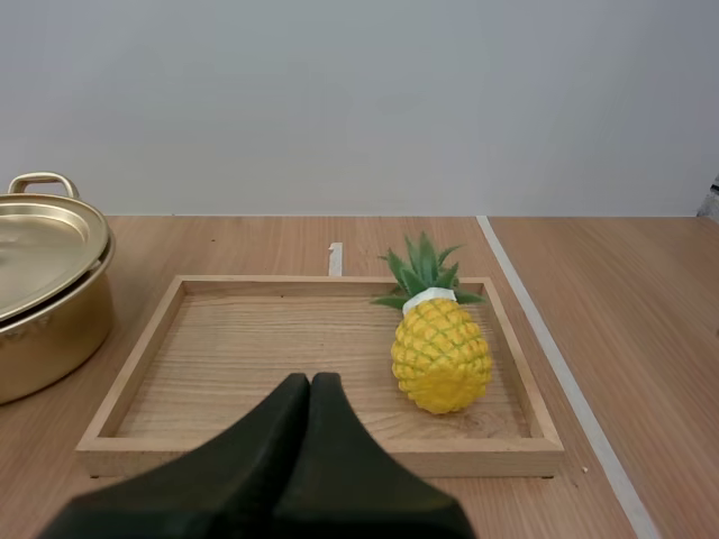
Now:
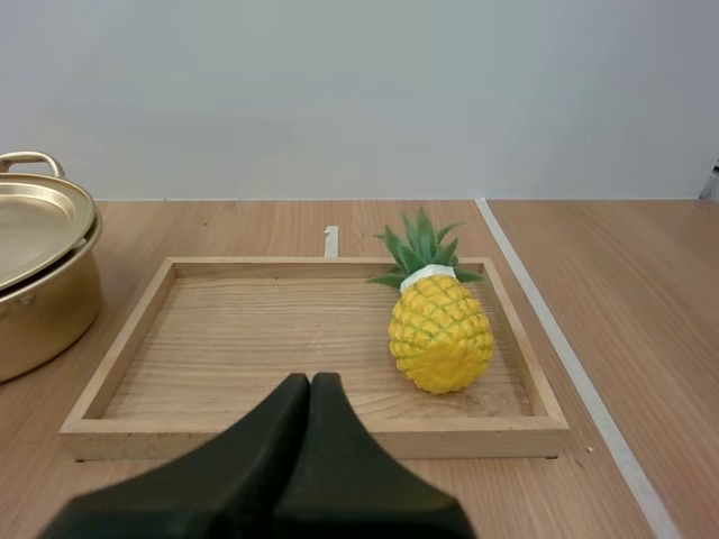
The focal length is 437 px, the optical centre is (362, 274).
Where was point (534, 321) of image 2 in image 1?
[532, 341]
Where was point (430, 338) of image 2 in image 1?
[431, 362]
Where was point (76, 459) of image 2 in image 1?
[91, 475]
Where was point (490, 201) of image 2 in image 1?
[491, 218]
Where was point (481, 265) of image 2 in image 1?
[481, 285]
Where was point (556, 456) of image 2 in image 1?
[552, 476]
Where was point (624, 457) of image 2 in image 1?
[617, 478]
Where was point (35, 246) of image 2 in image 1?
[52, 268]
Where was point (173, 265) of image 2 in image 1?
[182, 283]
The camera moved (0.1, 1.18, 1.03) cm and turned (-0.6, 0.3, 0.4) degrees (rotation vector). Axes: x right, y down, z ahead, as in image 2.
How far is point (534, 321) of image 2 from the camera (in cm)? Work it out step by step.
Match in image 1: (532, 341)
Lens distortion: small
Without the rotation = (532, 341) rotated by (0.6, -0.3, -0.4) degrees = (530, 335)
Shift in y = 335 - 321 = 14 px
Pixels from centre = 335 - 274 = 61 px
Depth = (focal length * move down - pixels from centre * move ahead) / shift = (437 * 1.18 - 61 * 1.03) / 14 = (515.66 - 62.83) / 14 = 452.83 / 14 = 32.3 cm
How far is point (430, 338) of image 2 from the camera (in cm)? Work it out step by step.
Match in image 1: (431, 362)
Lens distortion: small
Without the rotation = (431, 362) rotated by (0.6, -0.3, -0.4) degrees = (429, 357)
Shift in y = 357 - 338 = 19 px
Pixels from centre = 357 - 274 = 83 px
Depth = (focal length * move down - pixels from centre * move ahead) / shift = (437 * 1.18 - 83 * 1.03) / 19 = (515.66 - 85.49) / 19 = 430.17 / 19 = 22.6 cm
